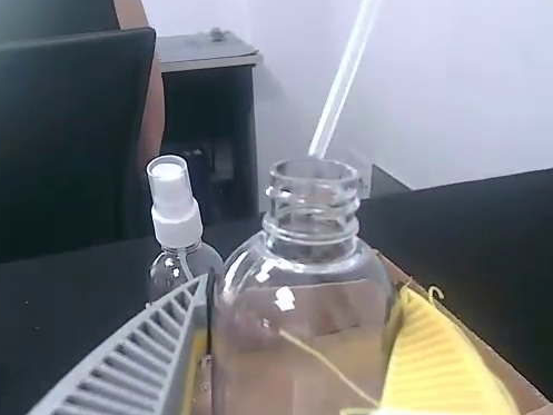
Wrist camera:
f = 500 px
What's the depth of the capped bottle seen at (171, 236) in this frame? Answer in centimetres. roughly 23.8 centimetres
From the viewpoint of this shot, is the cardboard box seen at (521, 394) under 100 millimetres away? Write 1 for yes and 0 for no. 0
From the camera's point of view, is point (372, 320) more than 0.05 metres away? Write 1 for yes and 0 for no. 1
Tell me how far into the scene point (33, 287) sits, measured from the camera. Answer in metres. roughly 0.415 metres
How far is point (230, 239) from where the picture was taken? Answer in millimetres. roughly 483 millimetres
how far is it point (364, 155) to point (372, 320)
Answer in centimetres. roughly 132.3 centimetres
